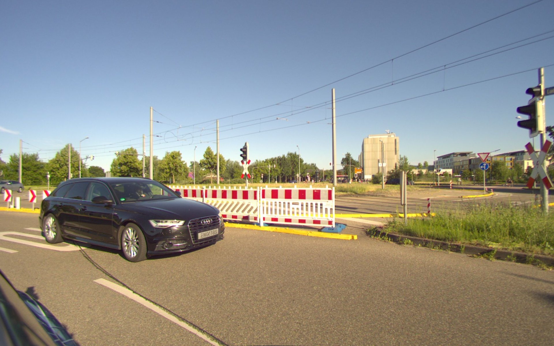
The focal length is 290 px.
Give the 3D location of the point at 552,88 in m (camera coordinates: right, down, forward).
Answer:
(7.11, -2.07, 7.33)

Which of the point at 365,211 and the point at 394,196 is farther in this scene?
the point at 394,196

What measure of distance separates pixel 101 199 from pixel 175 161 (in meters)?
70.4

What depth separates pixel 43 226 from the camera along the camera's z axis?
6.66m

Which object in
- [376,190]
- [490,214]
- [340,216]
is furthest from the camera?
[376,190]

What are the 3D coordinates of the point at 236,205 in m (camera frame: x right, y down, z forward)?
(-1.63, 1.46, 12.98)

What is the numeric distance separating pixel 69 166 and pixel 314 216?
63.7 meters

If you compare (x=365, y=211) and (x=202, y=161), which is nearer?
(x=365, y=211)

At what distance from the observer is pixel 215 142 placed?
37.4 meters

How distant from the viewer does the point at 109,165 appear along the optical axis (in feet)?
240

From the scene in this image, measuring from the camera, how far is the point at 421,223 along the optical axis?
6.10 meters

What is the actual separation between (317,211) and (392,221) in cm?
289

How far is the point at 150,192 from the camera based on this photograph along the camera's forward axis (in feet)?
23.3

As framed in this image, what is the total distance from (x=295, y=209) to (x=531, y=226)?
277 inches

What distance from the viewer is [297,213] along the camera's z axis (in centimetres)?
936

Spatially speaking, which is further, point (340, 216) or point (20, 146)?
point (20, 146)

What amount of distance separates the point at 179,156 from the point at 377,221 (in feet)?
242

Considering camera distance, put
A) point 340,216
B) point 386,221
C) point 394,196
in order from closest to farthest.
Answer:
1. point 386,221
2. point 340,216
3. point 394,196

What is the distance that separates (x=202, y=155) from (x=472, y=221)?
7549 centimetres

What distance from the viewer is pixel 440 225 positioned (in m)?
5.91

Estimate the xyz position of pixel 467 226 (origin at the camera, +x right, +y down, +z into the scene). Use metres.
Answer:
(3.85, 1.05, 5.71)

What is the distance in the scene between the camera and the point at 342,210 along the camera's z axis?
1089cm

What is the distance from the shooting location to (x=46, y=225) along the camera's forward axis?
655 centimetres
